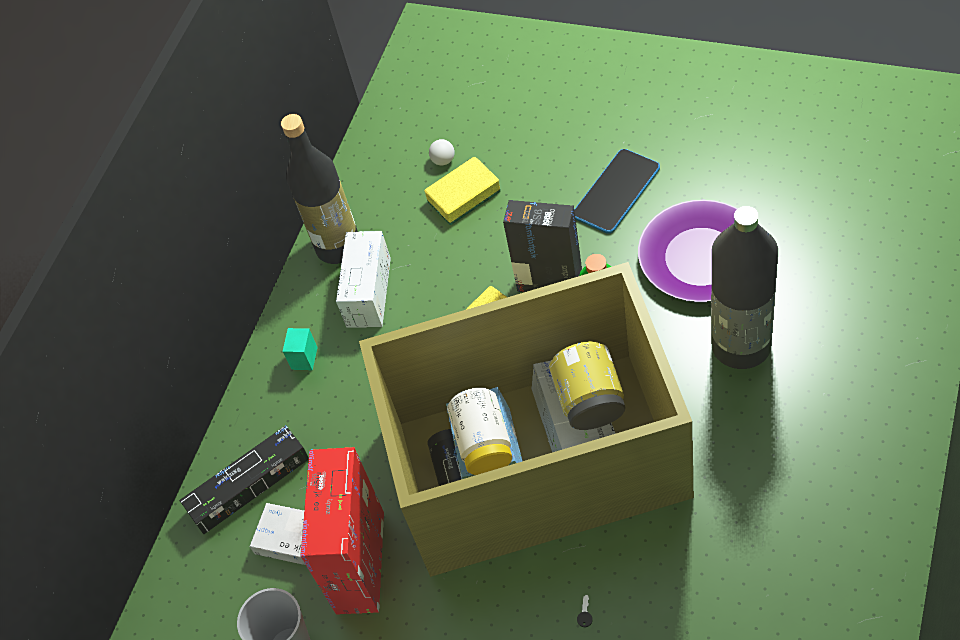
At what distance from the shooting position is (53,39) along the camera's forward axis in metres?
3.83

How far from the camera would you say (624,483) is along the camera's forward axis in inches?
71.32

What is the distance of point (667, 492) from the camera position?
1866 mm

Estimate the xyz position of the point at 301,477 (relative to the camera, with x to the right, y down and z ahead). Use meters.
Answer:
(-0.260, 0.230, 2.005)

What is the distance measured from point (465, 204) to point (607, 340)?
14.63 inches

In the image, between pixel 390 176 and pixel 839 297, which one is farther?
pixel 390 176

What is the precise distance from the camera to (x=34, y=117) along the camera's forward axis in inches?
144.52

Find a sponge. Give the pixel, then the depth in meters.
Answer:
(462,190), 2.216 meters

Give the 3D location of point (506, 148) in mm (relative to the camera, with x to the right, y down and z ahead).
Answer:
(44, -286, 2293)

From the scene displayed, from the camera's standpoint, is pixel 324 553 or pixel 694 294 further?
pixel 694 294

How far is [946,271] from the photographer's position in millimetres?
2045

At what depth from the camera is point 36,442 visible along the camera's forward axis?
6.411 ft

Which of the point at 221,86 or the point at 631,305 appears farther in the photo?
the point at 221,86

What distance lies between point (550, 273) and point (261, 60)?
696 millimetres

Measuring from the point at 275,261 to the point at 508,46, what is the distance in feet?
1.97

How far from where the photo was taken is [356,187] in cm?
229.2

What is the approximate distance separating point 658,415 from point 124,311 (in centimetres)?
83.4

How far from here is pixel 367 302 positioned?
2.07m
